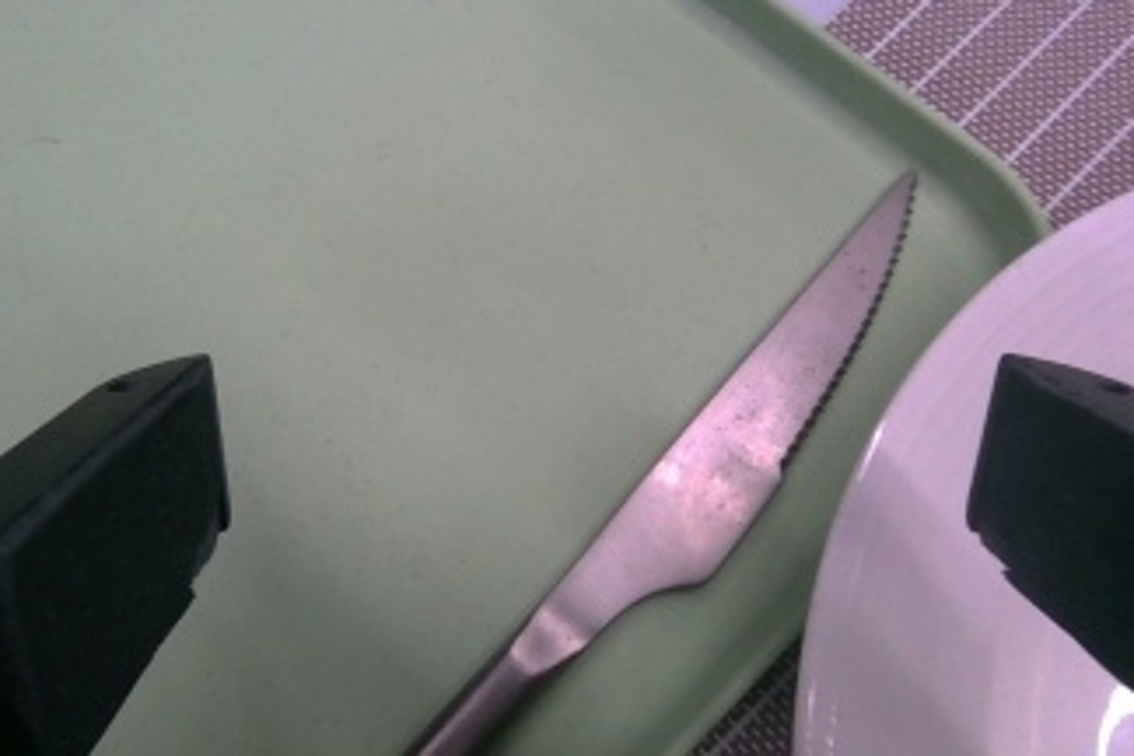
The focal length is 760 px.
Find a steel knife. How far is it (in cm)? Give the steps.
Pixel: (729, 456)
Edges: (660, 461), (743, 531)
Span in the image = √((743 − 660)² + (531 − 461)²) = 109 px
Actual span ≈ 2.0 cm
Distance = focal length × actual span ÷ span in the image = 760 × 2.0 ÷ 109 = 13.9 cm
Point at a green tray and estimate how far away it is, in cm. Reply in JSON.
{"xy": [309, 180], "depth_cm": 17.6}
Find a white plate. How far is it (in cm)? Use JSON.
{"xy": [908, 579], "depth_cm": 11.4}
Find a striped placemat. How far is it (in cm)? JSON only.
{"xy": [1079, 57], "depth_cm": 17.1}
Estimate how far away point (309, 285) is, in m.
0.169
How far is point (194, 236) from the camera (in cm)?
17.4
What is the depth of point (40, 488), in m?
0.063
